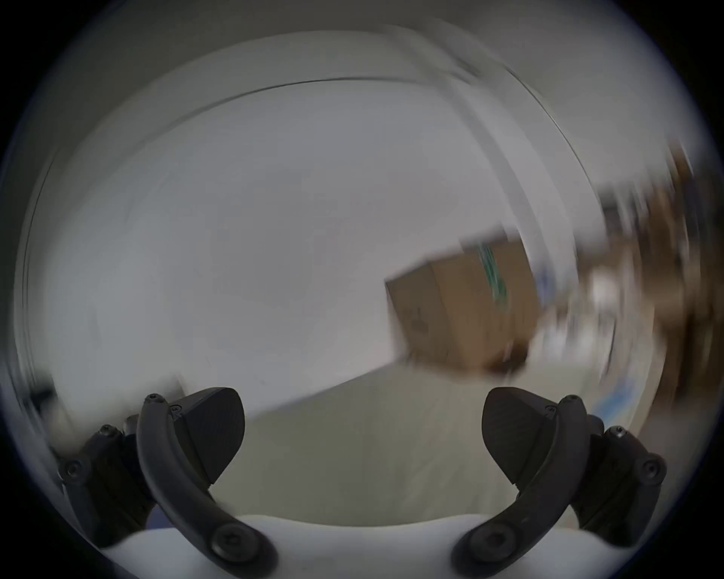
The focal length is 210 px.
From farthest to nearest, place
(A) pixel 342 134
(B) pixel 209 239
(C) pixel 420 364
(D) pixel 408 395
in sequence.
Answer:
(A) pixel 342 134 > (B) pixel 209 239 > (C) pixel 420 364 > (D) pixel 408 395

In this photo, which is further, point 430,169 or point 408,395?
point 430,169

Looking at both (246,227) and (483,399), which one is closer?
(483,399)

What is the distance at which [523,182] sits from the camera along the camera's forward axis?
1.51 metres

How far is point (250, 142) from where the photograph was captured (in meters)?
1.30

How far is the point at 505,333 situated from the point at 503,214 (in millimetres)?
1455

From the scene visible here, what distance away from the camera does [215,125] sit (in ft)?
4.14

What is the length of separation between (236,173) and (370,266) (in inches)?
47.78

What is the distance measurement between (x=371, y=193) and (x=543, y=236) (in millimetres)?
1623

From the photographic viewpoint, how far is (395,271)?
135.2 cm

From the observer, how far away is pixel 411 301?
99.8cm

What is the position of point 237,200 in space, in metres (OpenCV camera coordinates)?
(-0.860, -0.615, 1.236)

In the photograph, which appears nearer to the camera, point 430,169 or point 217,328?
point 217,328

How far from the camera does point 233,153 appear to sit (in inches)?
49.85

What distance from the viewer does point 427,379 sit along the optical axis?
871 millimetres

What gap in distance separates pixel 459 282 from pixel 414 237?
2.481ft

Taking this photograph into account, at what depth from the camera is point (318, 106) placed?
1.44 meters

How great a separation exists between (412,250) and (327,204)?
0.64 meters

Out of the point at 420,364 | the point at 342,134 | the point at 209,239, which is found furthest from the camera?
the point at 342,134

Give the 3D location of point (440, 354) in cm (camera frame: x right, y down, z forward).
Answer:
(34.2, 27.8, 85.9)

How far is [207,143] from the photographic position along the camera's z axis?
4.053ft

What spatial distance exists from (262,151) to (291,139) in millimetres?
249

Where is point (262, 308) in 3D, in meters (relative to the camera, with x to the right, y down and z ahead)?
(-0.595, 0.109, 1.187)
